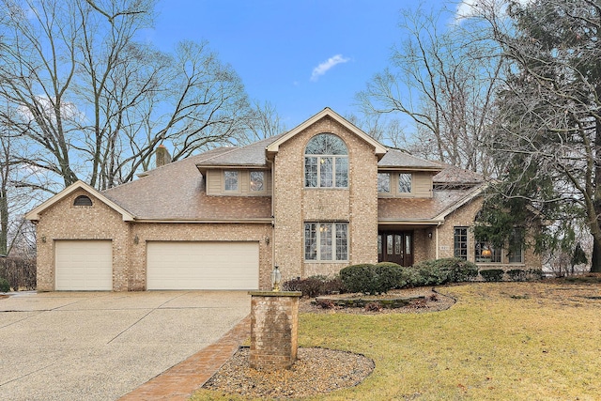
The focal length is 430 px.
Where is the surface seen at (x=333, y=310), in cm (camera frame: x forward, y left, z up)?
(1170, -91, -299)

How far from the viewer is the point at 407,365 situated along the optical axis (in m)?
6.78

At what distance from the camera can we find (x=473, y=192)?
58.0 ft

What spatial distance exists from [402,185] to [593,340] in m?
12.4

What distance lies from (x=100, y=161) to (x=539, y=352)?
27.2 meters

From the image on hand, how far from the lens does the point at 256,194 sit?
19.0 meters

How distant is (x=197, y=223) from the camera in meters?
17.3

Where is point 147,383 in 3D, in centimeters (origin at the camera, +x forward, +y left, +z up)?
(621, 221, -265)

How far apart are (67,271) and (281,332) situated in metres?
13.7

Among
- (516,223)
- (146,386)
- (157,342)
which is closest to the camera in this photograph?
(146,386)

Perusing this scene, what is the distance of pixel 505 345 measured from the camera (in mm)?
7887

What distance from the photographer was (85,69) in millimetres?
27094

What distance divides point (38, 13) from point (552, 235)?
29.2m

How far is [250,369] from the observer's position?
6.67m

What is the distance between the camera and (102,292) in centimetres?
1664

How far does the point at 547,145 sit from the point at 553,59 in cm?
278

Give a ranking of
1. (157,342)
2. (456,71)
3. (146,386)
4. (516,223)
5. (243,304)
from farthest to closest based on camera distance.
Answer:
(456,71) > (516,223) > (243,304) > (157,342) > (146,386)

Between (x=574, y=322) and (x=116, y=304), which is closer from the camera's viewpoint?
(x=574, y=322)

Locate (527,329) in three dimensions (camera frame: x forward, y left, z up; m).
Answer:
(8.97, -4.74, -2.69)

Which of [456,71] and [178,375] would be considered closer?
[178,375]

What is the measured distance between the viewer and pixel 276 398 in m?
5.56

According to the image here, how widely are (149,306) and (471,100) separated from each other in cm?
2218

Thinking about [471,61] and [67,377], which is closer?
[67,377]
